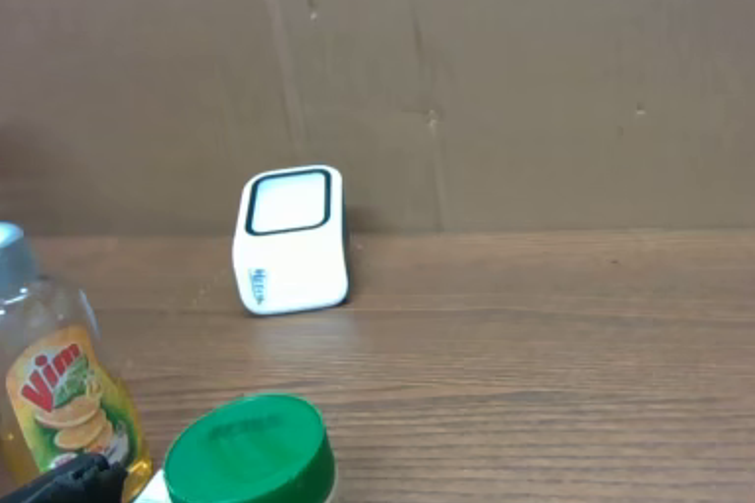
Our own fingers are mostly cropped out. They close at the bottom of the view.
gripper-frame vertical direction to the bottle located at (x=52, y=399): down
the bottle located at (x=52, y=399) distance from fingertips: 29.3 cm
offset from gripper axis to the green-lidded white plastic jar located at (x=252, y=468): 8.2 cm left and 10.8 cm down
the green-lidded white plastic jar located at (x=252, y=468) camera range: 25.0 cm
